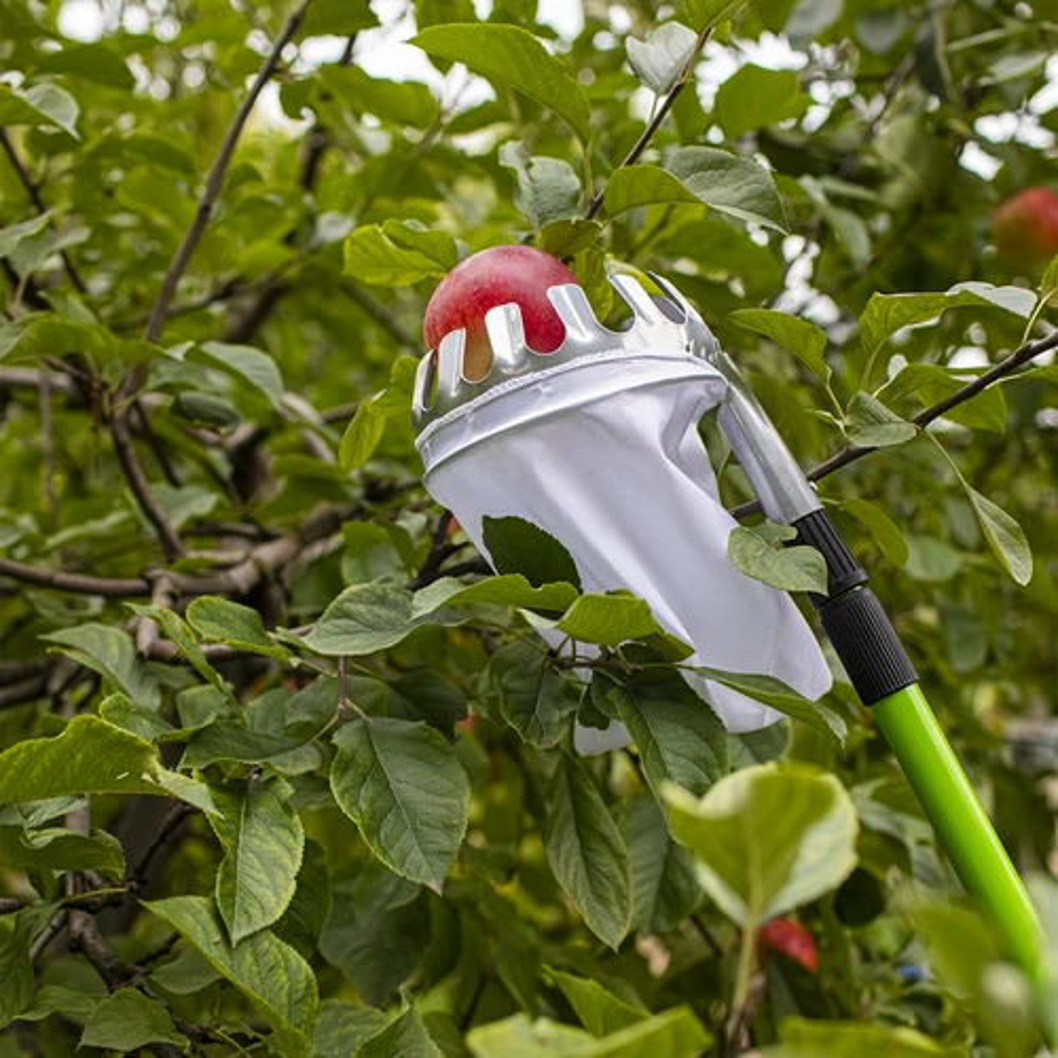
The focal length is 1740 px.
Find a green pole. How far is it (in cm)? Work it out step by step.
Pixel: (961, 824)
Opposite edges: (891, 695), (1040, 974)
Span in pixels = sqrt((1040 - 891)^2 + (974 - 695)^2) = 316 px
Physical span ≈ 13.3 cm
Depth = focal length * physical span / span in pixels = 1740 * 13.3 / 316 = 73.2 cm
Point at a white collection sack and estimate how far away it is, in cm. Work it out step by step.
Pixel: (625, 508)
Opposite edges: (502, 381), (807, 695)
Span in pixels = sqrt((807 - 502)^2 + (695 - 381)^2) = 438 px
Physical span ≈ 20.0 cm
Depth = focal length * physical span / span in pixels = 1740 * 20.0 / 438 = 79.5 cm
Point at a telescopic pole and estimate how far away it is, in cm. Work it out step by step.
Pixel: (885, 680)
Opposite edges: (716, 350), (1037, 980)
Span in pixels = sqrt((1037 - 716)^2 + (980 - 350)^2) = 707 px
Physical span ≈ 31.1 cm
Depth = focal length * physical span / span in pixels = 1740 * 31.1 / 707 = 76.5 cm
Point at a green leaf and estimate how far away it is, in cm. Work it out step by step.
Pixel: (587, 853)
Opposite edges: (559, 760), (616, 949)
Span in pixels = sqrt((616 - 559)^2 + (949 - 760)^2) = 197 px
Physical span ≈ 9.9 cm
Depth = focal length * physical span / span in pixels = 1740 * 9.9 / 197 = 87.4 cm
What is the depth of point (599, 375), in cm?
77.5
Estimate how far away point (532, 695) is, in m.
0.848
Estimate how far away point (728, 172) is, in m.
0.891
